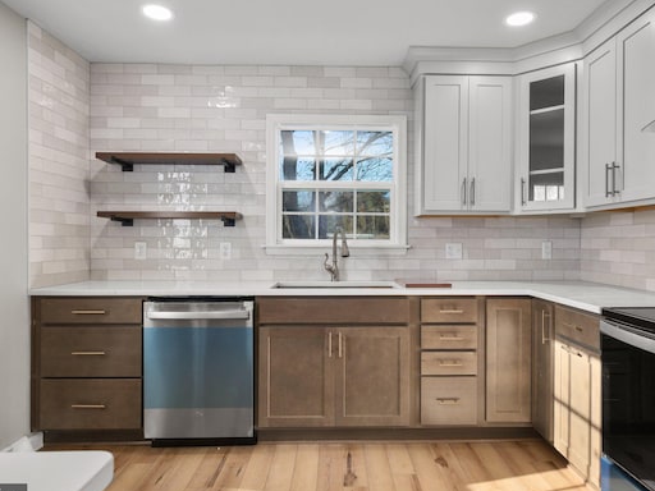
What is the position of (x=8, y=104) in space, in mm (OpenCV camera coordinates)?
(-1769, -786, 2858)

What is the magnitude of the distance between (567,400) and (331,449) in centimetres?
135

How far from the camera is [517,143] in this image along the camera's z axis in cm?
329

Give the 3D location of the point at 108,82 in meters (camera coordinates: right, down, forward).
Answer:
(-1.58, -1.18, 3.69)

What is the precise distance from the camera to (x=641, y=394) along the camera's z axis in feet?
5.76

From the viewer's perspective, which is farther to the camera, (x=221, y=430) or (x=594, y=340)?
(x=221, y=430)

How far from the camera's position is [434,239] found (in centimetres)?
369

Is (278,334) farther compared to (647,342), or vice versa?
(278,334)

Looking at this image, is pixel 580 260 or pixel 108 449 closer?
pixel 108 449

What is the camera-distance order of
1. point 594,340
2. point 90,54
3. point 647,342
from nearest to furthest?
point 647,342 → point 594,340 → point 90,54

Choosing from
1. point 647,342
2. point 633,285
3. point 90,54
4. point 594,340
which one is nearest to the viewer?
point 647,342

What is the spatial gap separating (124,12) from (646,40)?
2776 mm

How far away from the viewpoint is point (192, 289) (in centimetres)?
304

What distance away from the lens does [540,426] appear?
9.50ft

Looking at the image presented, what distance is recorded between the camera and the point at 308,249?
370cm

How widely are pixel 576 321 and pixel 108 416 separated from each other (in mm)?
2667

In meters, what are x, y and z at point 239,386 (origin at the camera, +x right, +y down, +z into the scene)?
(-0.52, 0.84, 3.01)

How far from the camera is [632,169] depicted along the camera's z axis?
2.50m

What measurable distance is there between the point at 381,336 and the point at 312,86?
1.89m

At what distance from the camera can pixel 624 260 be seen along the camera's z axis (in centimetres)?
308

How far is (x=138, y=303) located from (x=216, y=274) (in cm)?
76

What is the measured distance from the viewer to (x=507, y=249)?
3652 mm

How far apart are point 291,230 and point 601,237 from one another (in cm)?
218
